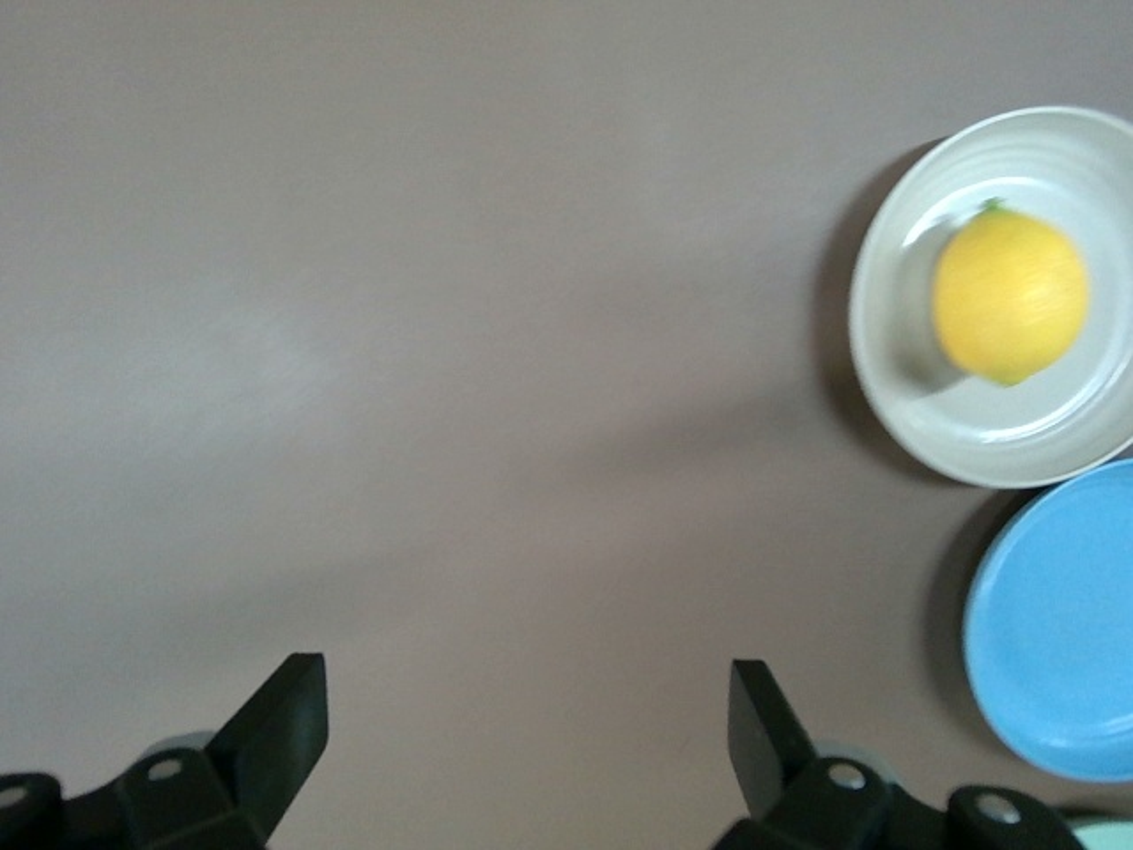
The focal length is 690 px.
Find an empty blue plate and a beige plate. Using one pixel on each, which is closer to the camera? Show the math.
Empty blue plate: pixel (1064, 638), depth ≈ 40.7 cm
Beige plate: pixel (886, 337), depth ≈ 37.0 cm
Compare the depths: 37.0 < 40.7
Closer to the camera: beige plate
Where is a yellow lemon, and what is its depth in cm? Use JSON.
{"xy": [1009, 296], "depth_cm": 31.8}
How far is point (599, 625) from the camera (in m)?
0.40
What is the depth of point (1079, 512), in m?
0.40
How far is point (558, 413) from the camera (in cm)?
37.6
